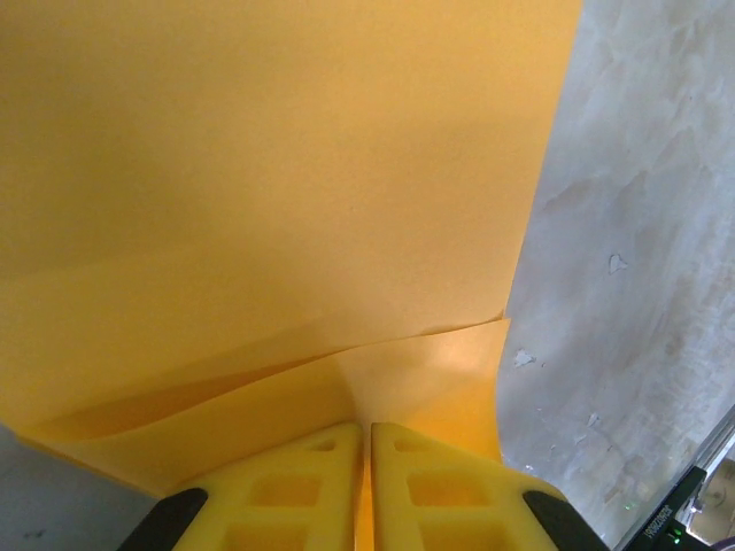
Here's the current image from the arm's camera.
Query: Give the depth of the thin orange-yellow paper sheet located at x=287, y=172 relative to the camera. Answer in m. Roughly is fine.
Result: 0.07 meters.
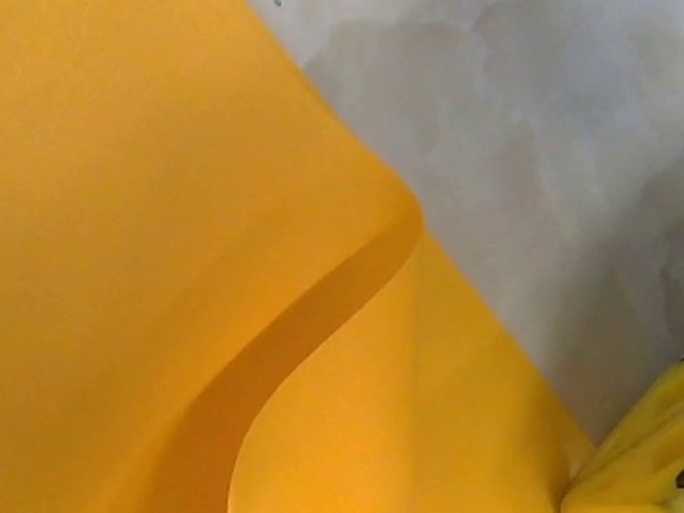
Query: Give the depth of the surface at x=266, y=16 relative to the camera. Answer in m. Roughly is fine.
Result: 0.12 meters.
